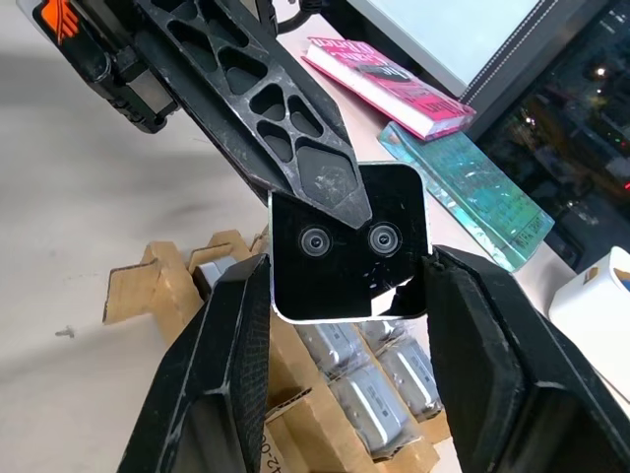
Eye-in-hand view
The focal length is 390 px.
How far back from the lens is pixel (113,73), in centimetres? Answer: 10.5 cm
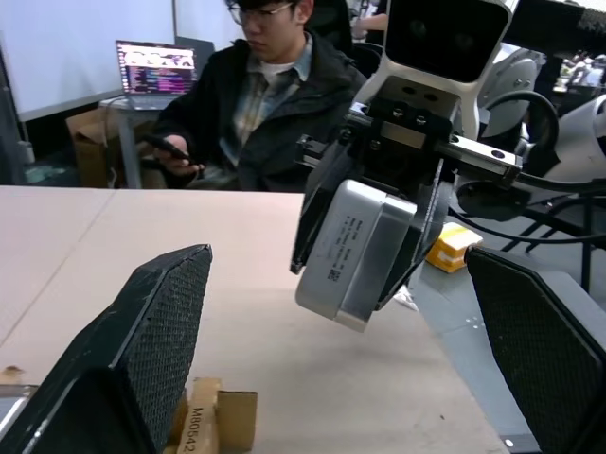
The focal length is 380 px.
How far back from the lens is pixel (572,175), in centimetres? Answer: 27.2 cm
